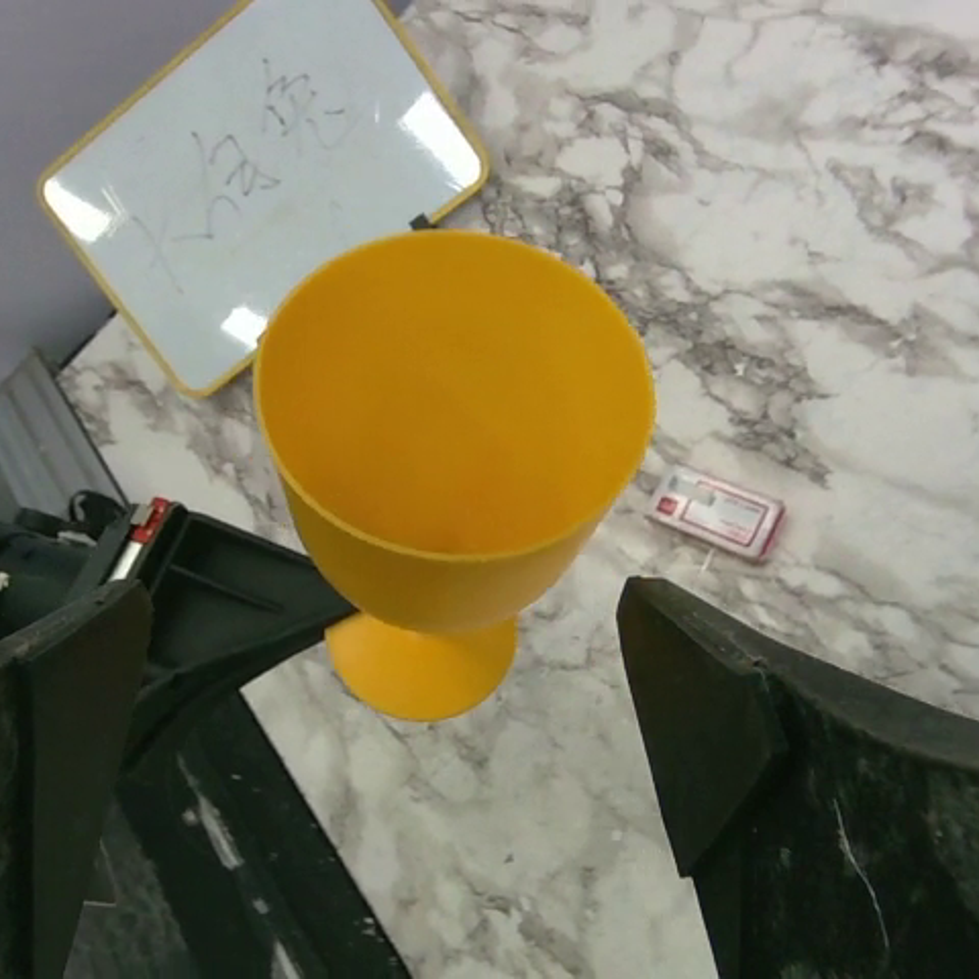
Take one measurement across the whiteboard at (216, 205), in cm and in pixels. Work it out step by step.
Physical span ≈ 29.7 cm
Endpoints: (104, 291), (415, 54)
Apparent span = sqrt((415 - 104)^2 + (291 - 54)^2) = 391 px
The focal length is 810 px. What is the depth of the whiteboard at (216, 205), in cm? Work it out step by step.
Depth = focal length * physical span / apparent span = 810 * 29.7 / 391 = 61.5 cm
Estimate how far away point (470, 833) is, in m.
0.49
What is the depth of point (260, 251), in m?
0.61
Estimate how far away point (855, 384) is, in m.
0.47
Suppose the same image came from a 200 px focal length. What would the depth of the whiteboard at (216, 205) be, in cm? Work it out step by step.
Depth = focal length * physical span / apparent span = 200 * 29.7 / 391 = 15.2 cm
